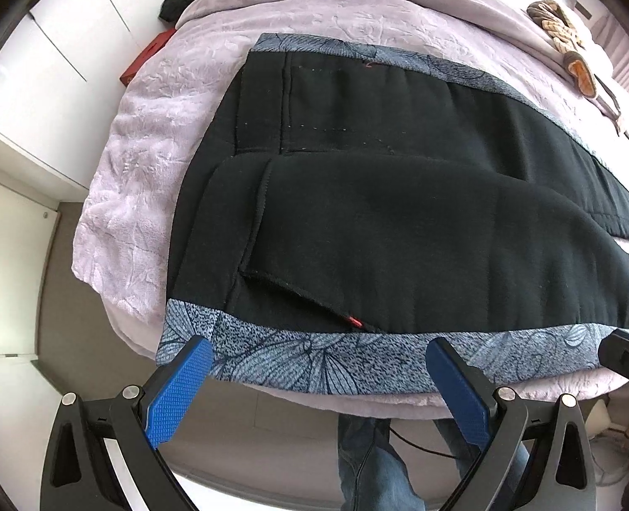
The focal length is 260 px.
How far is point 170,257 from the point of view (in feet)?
0.620

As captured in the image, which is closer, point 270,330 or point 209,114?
point 270,330

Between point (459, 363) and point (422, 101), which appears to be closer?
point (459, 363)

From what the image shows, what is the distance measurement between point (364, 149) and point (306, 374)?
19.3 centimetres

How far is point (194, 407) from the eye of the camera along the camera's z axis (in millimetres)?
744

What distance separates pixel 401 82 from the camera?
0.770 feet

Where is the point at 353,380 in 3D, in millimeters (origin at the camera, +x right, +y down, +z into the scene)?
(27, 85, 158)

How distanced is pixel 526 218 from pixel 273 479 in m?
1.068

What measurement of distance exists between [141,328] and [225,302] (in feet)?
0.385

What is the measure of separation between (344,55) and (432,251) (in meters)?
0.256

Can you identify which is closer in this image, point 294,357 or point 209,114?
point 294,357

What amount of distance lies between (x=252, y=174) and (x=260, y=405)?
0.805m

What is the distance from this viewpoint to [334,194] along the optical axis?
0.580ft

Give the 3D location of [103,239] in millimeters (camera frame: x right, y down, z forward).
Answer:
(-223, -19, 204)

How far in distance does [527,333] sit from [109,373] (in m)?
1.305

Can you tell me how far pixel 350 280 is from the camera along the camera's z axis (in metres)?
0.170

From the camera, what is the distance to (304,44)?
0.783 ft

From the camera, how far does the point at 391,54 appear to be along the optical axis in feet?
0.805

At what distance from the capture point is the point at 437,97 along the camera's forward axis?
0.761 feet

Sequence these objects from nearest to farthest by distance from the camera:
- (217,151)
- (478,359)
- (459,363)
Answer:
1. (459,363)
2. (478,359)
3. (217,151)

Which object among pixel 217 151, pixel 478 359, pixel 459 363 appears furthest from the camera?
pixel 217 151

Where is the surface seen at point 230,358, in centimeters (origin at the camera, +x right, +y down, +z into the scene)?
(-5.9, 7.2, 16.3)

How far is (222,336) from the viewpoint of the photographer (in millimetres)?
167
